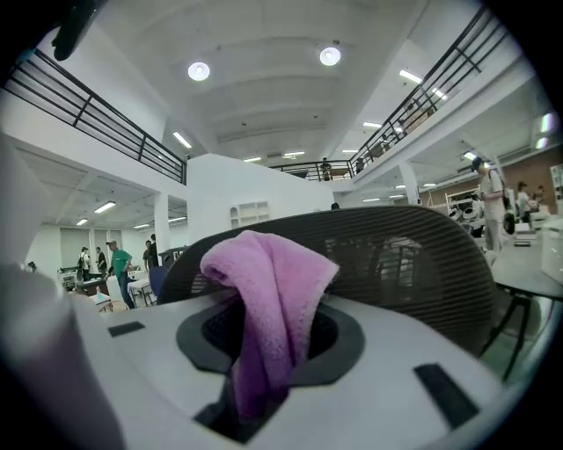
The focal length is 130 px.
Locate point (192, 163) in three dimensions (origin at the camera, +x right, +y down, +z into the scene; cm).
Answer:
(-235.9, -169.8, 321.5)

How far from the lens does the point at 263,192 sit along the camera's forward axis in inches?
118.90

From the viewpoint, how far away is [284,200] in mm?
3033

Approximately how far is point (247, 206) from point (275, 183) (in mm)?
861

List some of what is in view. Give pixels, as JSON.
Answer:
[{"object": "railed mezzanine", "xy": [431, 89]}]

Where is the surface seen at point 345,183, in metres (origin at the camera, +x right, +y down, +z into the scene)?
(2.625, -1.546, 4.598)

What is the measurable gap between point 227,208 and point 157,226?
162.8 cm

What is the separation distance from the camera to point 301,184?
3096 millimetres

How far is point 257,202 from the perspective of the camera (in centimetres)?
295.0

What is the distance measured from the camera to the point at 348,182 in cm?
460.0

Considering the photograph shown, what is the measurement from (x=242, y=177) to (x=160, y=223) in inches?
83.01

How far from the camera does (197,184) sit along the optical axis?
10.375ft

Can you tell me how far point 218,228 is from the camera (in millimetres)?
3002

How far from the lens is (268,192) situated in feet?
9.919
